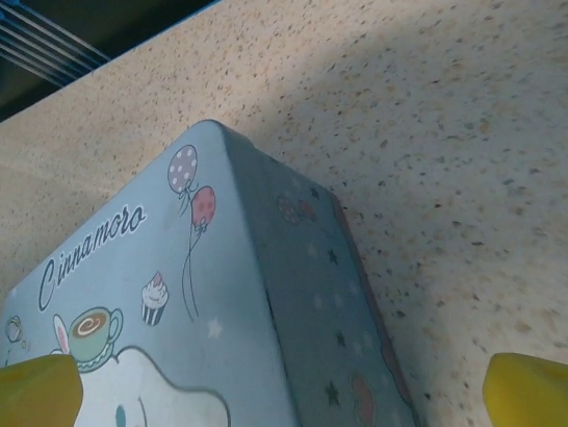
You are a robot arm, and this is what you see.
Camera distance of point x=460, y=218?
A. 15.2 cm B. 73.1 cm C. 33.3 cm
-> A. 15.2 cm
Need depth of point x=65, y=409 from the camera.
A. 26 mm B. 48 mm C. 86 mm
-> C. 86 mm
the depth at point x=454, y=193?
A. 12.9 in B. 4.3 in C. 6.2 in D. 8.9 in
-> C. 6.2 in
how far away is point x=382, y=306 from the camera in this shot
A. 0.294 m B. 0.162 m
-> B. 0.162 m
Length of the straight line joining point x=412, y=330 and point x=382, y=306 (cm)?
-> 1.5 cm
